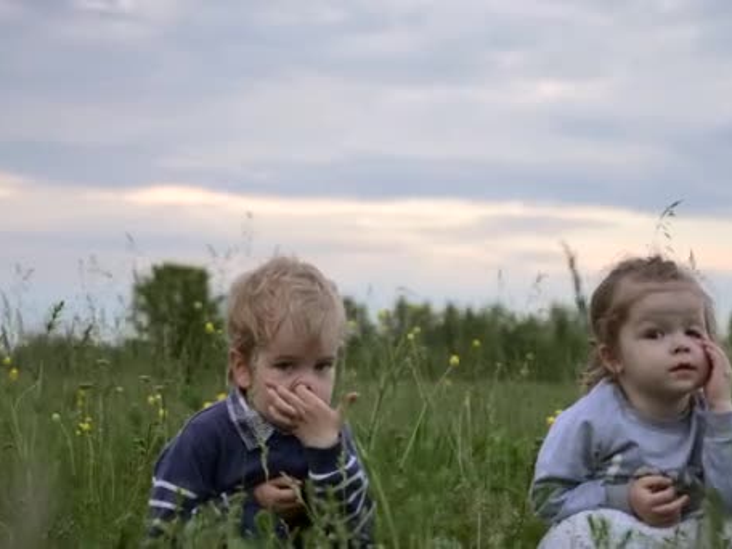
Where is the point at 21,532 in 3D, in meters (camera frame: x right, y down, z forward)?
(-0.23, 0.18, 0.95)

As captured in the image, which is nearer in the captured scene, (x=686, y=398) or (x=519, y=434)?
(x=686, y=398)

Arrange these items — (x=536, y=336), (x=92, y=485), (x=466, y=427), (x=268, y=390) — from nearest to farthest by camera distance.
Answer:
(x=268, y=390), (x=92, y=485), (x=466, y=427), (x=536, y=336)

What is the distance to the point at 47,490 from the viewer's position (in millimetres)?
938

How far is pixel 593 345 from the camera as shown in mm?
4325

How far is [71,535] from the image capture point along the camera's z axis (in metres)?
3.81

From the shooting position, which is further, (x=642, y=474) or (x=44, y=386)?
(x=44, y=386)

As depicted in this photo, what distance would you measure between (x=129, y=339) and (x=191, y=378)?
3.14ft

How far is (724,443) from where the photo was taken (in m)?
3.83

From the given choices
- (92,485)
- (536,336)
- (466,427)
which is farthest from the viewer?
(536,336)

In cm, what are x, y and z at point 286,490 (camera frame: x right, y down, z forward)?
(-21, 57, 364)

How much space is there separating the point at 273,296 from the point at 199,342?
15.7ft

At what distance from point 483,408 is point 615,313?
7.51ft

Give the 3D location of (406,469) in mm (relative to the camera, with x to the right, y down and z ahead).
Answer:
(130, 621, 4419)

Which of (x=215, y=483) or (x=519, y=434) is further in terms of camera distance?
(x=519, y=434)

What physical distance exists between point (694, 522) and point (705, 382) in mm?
388

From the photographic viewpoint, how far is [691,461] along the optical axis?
401 cm

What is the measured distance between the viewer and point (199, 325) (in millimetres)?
10187

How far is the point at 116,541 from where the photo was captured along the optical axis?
3976 millimetres

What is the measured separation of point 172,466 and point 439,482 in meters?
0.73

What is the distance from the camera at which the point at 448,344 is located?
34.2 feet

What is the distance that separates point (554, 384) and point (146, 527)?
4978 millimetres

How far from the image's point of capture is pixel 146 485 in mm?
4780
